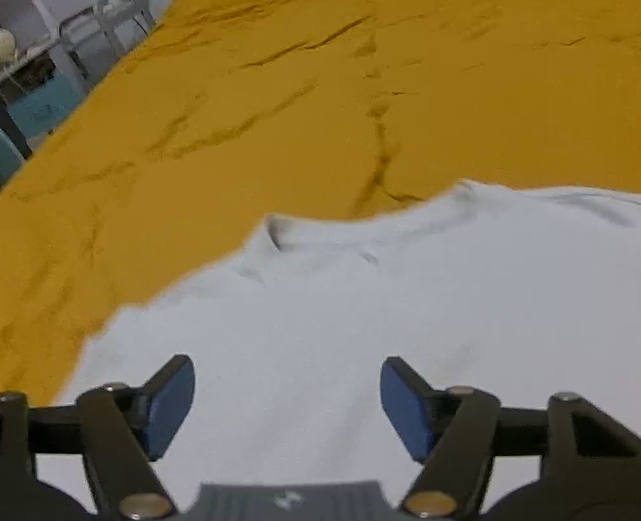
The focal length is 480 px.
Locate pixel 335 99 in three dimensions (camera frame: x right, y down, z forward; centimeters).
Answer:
(2.1, -21.2, 62.3)

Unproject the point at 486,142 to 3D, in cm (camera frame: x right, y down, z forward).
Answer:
(15.6, -11.0, 43.3)

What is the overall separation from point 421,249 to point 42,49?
194.2 cm

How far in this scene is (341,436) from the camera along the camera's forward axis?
0.268 m

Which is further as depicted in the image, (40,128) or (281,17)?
(40,128)

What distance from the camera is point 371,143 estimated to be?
49.5 cm

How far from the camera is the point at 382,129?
1.706 ft

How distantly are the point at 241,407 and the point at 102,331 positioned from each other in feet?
0.621

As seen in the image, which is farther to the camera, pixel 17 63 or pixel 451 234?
pixel 17 63

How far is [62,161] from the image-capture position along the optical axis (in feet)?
2.797

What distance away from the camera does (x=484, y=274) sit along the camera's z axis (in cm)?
32.0

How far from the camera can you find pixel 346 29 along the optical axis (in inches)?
36.13

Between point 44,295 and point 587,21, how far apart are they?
80.5 centimetres

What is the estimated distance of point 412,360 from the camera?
29.1 centimetres

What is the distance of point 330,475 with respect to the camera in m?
0.253

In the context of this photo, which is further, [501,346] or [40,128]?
[40,128]

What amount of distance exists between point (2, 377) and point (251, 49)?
34.04 inches

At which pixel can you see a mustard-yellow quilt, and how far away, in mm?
(457, 28), 698 mm
